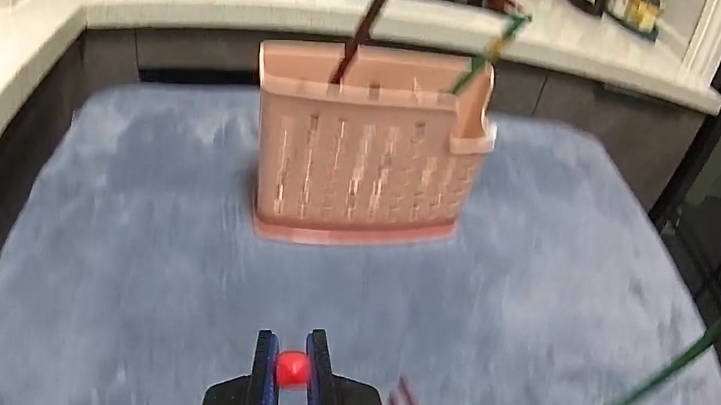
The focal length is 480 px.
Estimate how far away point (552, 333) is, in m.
0.351
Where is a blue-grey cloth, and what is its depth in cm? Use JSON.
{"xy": [133, 288], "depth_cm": 35.3}
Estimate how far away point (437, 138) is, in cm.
33.4
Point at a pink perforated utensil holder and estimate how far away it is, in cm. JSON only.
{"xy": [377, 156], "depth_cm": 34.3}
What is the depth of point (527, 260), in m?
0.408
